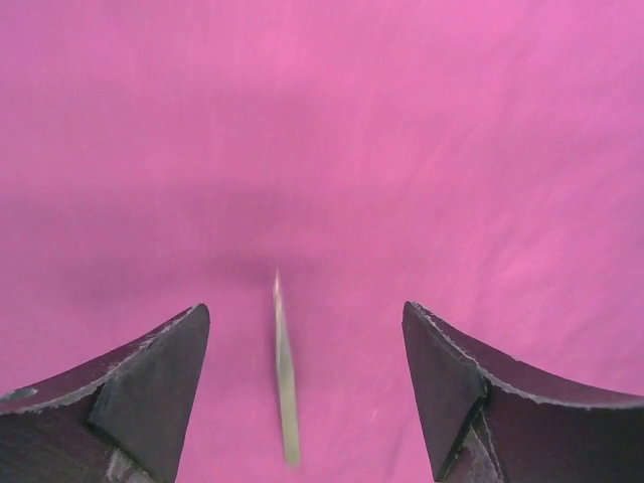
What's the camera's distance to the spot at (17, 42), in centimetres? about 18 centimetres
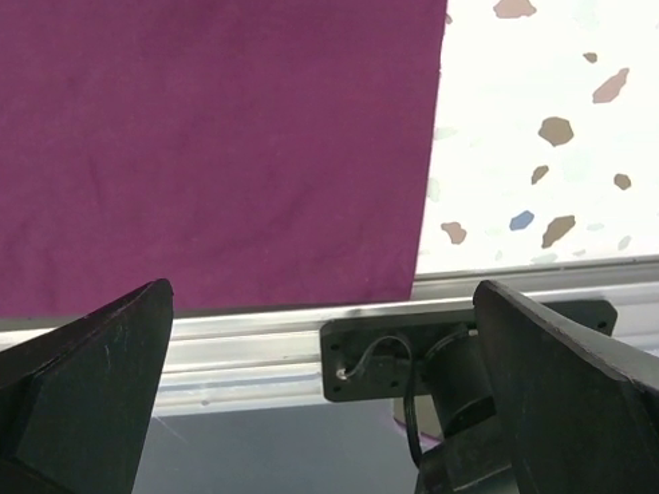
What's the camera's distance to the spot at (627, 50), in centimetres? about 26 centimetres
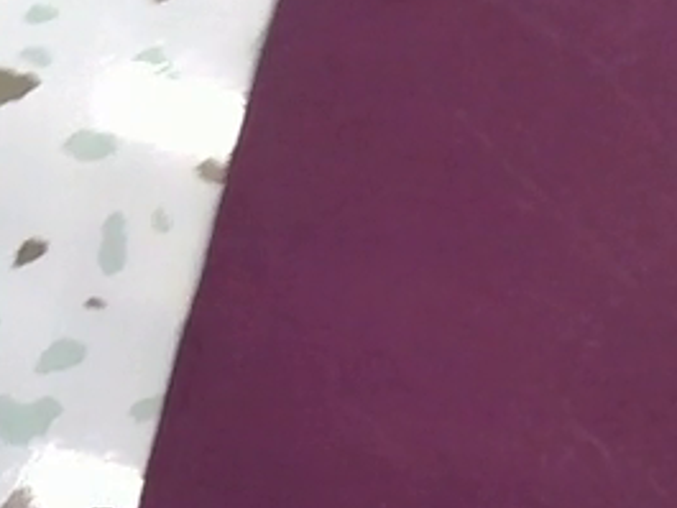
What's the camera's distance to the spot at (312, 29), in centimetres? about 30 centimetres
